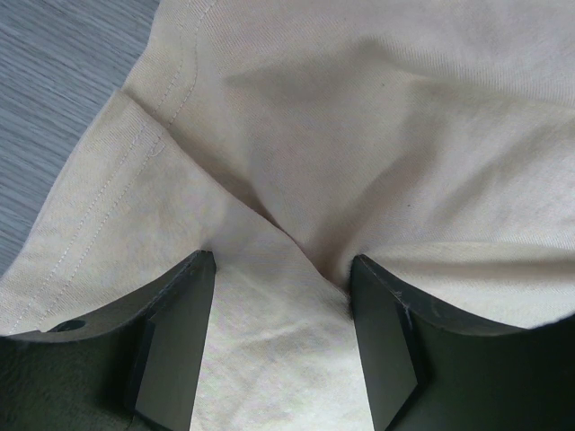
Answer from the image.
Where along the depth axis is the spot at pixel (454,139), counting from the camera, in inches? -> I'd say 5.2 in.
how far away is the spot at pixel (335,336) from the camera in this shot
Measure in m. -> I'd estimate 0.153 m.
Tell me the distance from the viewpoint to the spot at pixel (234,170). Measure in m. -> Around 0.139 m.
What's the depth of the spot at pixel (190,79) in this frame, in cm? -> 12.9 cm or so.
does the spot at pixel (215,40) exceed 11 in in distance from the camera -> No
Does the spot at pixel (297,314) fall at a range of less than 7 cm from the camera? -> No
